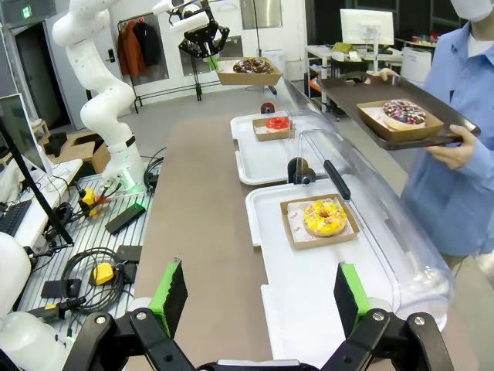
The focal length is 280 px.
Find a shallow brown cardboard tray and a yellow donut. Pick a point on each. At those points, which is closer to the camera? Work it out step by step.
Shallow brown cardboard tray: pixel (259, 123), depth ≈ 102.8 cm
Yellow donut: pixel (325, 218), depth ≈ 57.8 cm
Comparison: 57.8 < 102.8
Answer: yellow donut
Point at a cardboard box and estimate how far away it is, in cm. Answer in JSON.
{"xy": [336, 239], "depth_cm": 54.7}
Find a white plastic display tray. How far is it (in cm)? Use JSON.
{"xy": [261, 160], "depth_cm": 84.0}
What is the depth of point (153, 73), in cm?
368.8
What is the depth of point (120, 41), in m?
3.204
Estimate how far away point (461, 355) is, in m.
0.316
